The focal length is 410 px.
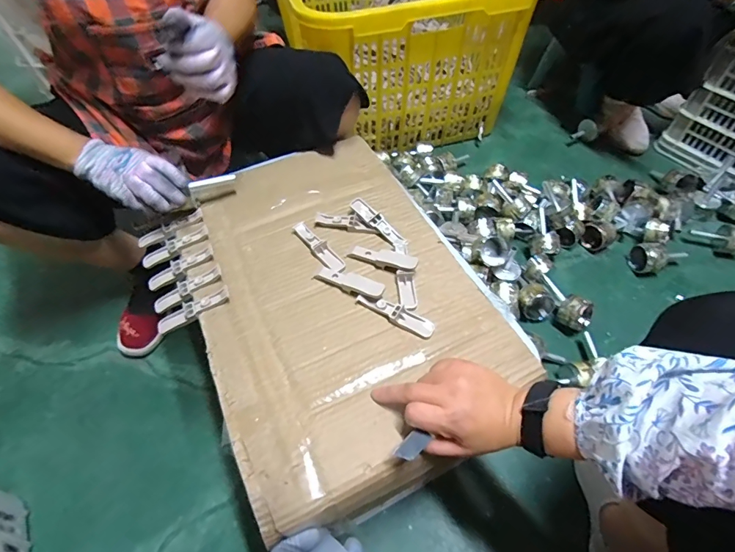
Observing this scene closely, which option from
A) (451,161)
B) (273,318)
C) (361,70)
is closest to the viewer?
(273,318)

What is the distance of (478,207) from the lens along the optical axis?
957 mm

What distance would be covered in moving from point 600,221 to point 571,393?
0.670 metres

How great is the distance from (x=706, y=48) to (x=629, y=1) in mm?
200

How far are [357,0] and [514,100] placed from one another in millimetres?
725

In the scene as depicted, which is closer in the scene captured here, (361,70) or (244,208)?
(244,208)

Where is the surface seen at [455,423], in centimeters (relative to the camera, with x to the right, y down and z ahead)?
(8.0, 13.5, 37.4)

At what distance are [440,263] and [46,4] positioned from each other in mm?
624

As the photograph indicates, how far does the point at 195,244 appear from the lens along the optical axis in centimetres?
57.4

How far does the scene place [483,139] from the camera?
1189 mm

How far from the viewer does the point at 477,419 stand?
1.241 feet

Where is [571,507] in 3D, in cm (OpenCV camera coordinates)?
(31.5, 35.7, 62.8)

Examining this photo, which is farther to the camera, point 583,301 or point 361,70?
point 361,70

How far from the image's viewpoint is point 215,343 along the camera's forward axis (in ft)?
1.588

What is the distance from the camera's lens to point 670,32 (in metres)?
0.933

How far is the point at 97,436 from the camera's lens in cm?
71.2

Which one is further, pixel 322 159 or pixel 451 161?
pixel 451 161

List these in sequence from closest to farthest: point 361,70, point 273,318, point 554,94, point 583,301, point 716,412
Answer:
point 716,412 → point 273,318 → point 583,301 → point 361,70 → point 554,94

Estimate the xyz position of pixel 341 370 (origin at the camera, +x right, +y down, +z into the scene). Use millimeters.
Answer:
(-29, 105, 455)

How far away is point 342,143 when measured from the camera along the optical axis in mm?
696

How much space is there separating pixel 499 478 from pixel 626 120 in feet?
3.486

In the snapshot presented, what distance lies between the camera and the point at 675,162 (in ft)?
3.642

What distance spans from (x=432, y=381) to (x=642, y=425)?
0.568 feet
